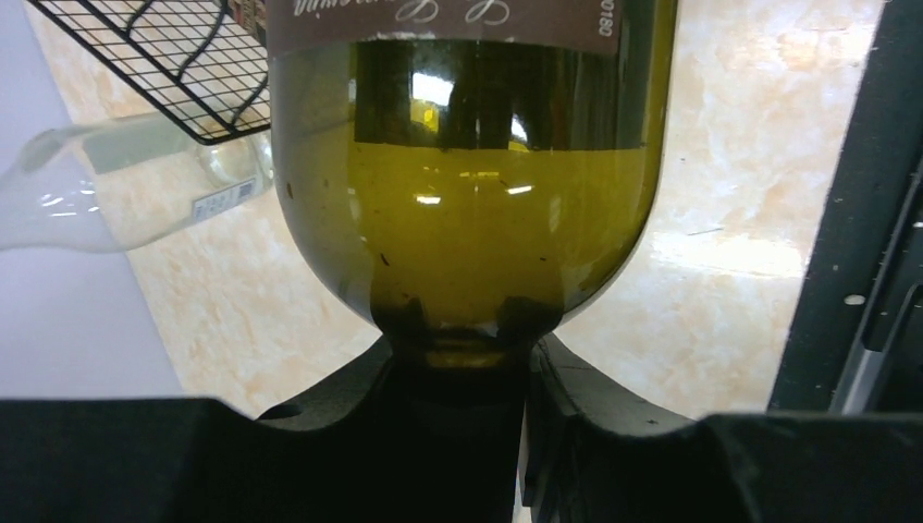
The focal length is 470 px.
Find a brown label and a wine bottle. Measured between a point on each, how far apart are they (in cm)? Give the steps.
Brown label: pixel (575, 24), depth ≈ 7.4 cm
Wine bottle: pixel (469, 111), depth ≈ 7.5 cm
Offset in the image plane ≈ 2.1 cm
Depth offset = 7.5 − 7.4 = 0.1 cm
Distance = √(offset in the image plane² + depth offset²) = √(2.1² + 0.1²) = 2.1 cm
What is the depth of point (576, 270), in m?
0.088
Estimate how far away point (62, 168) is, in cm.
28.8
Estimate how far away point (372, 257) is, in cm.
8.6
